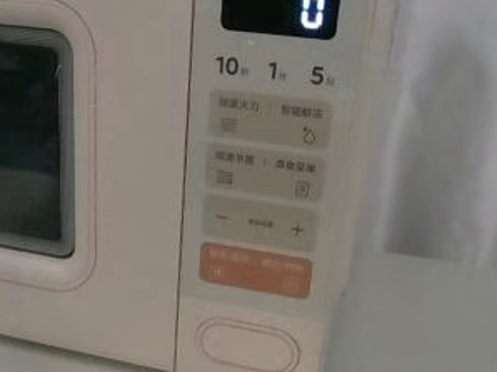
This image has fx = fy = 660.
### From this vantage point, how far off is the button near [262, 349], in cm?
About 35.5 cm.

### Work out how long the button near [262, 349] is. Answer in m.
About 0.056 m.

